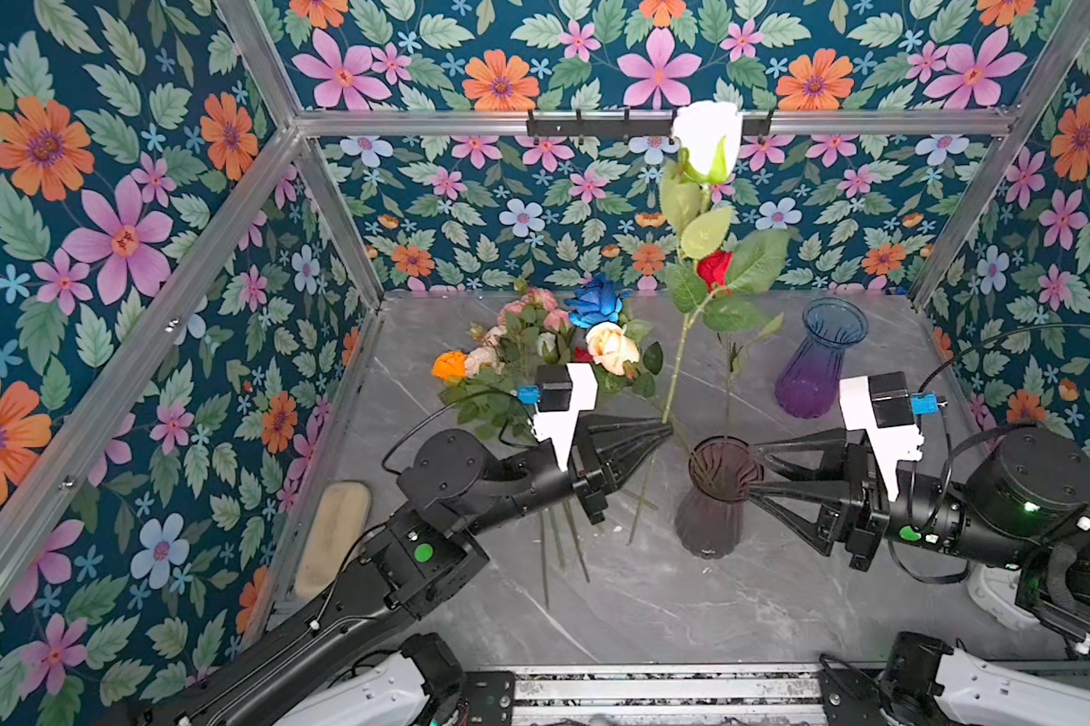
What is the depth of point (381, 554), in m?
0.49
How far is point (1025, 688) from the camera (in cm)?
58.1
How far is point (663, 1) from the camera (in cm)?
81.4
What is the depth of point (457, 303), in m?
1.22
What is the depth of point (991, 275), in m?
1.04
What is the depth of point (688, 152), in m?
0.41
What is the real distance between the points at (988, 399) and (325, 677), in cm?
110.9
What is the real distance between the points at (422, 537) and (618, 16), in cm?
74.4
